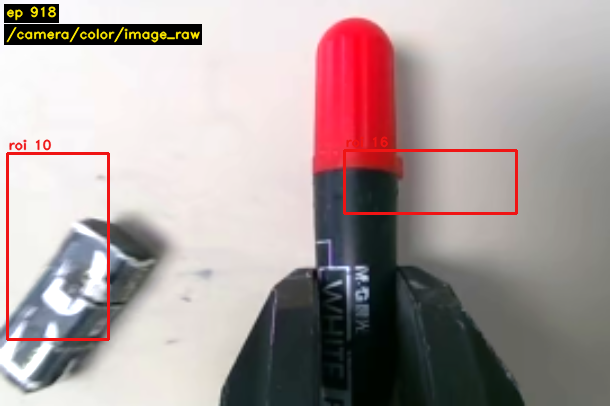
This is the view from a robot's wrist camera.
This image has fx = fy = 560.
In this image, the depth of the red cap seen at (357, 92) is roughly 11.6 centimeters.
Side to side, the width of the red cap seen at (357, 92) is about 1.7 centimeters.
